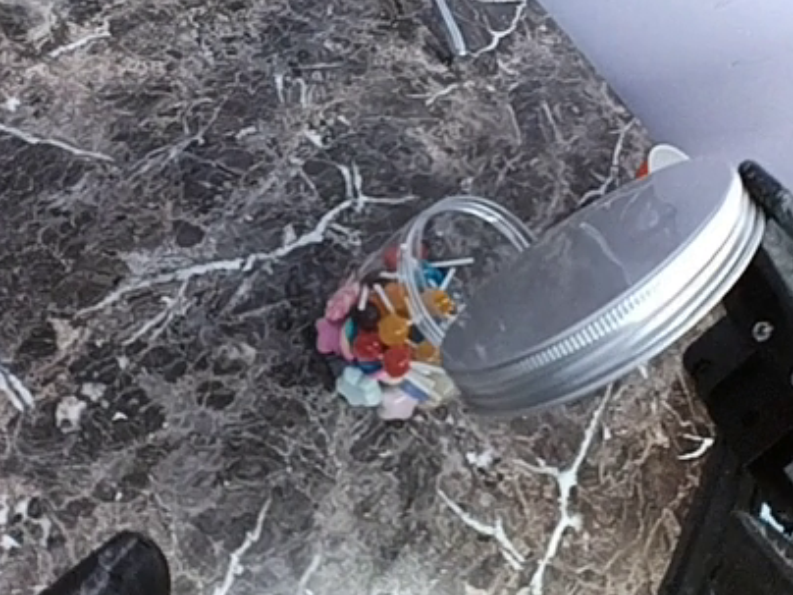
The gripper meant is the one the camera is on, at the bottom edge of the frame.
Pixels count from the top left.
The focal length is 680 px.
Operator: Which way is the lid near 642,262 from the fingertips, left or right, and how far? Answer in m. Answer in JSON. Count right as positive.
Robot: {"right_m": 0.039}
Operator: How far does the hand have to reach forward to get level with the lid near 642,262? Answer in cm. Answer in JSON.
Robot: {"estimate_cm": 4.8}
